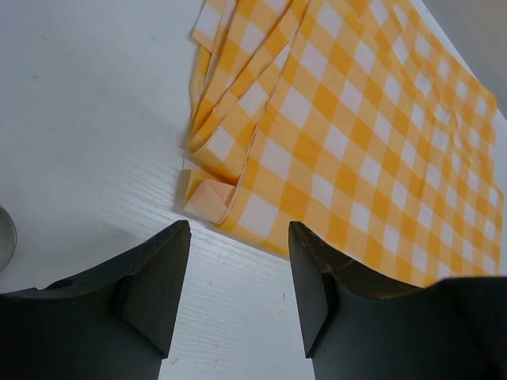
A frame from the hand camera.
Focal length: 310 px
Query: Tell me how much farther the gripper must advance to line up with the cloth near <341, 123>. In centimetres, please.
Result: Around 14.6 centimetres forward.
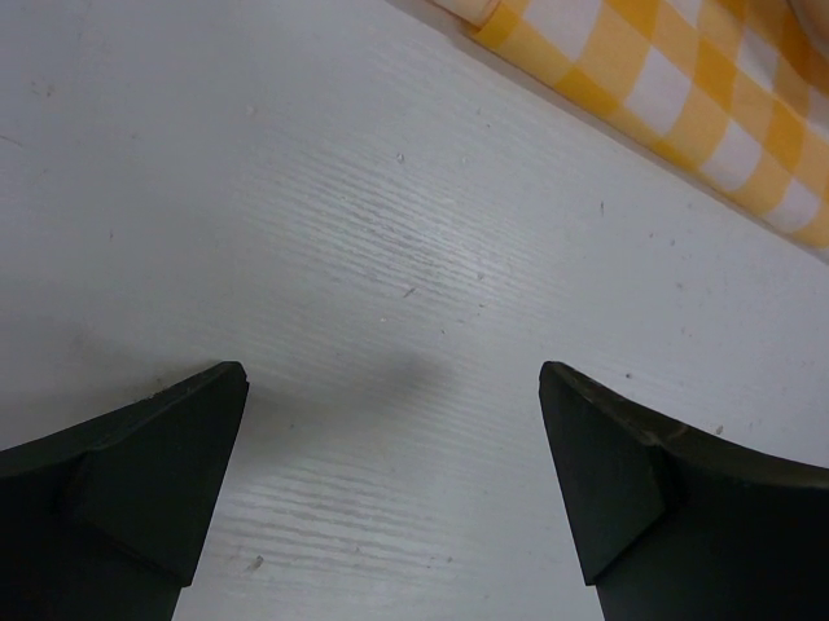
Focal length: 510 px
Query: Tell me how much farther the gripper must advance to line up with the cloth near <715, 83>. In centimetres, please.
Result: Around 12.2 centimetres forward.
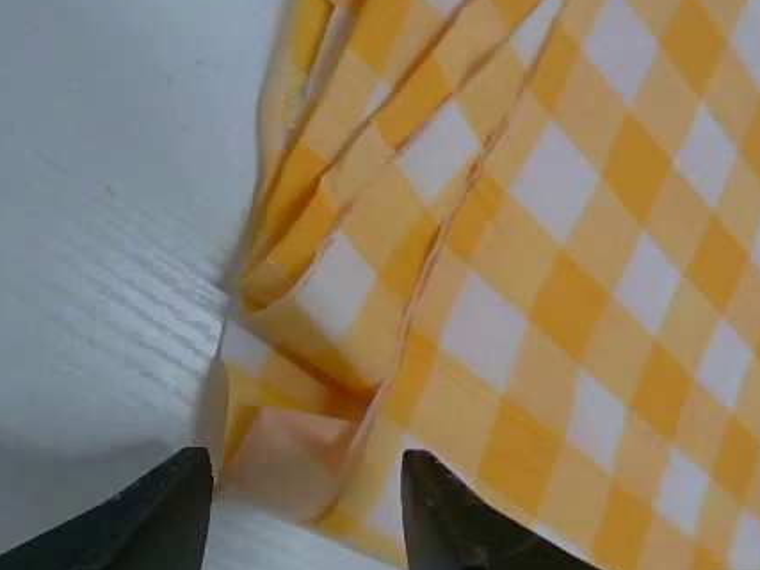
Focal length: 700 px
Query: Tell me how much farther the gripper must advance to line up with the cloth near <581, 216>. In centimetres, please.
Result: Around 8.7 centimetres forward.
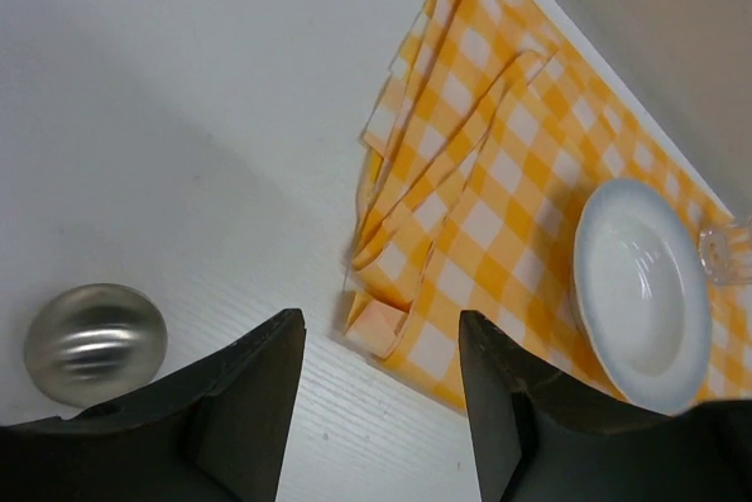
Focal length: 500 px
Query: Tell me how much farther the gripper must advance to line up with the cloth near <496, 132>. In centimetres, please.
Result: Around 21.6 centimetres forward.
